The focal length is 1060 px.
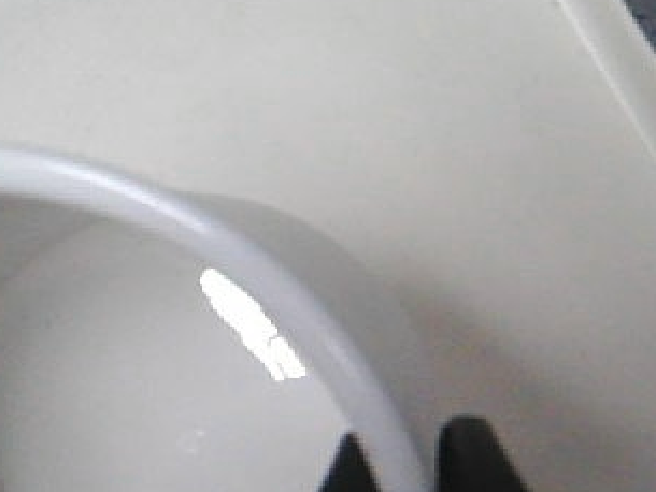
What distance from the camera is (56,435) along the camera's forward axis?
18.3 centimetres

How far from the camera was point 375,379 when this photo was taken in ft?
0.333

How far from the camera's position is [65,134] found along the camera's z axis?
252 mm

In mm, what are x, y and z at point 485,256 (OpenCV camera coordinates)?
(38, 3, 251)

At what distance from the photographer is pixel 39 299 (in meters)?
0.182

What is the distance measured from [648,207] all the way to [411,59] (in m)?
0.068

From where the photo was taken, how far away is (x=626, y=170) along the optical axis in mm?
253

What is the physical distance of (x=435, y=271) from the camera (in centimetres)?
25.0

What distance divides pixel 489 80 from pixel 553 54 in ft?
0.057

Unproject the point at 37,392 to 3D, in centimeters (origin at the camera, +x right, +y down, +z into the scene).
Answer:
(-4.8, 2.4, 18.3)

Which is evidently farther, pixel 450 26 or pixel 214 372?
pixel 450 26

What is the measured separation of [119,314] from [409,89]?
10.3 centimetres

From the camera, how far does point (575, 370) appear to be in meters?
0.249

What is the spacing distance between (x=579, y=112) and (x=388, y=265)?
60mm

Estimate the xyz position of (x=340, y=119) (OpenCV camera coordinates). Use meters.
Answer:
(0.003, -0.030, 0.253)

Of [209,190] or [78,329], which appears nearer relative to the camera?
[78,329]

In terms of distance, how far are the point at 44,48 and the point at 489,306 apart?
12.1 centimetres

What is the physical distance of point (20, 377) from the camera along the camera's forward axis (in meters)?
0.183

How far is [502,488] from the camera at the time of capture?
0.096 meters

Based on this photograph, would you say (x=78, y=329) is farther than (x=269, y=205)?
No

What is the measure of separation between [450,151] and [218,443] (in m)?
0.102
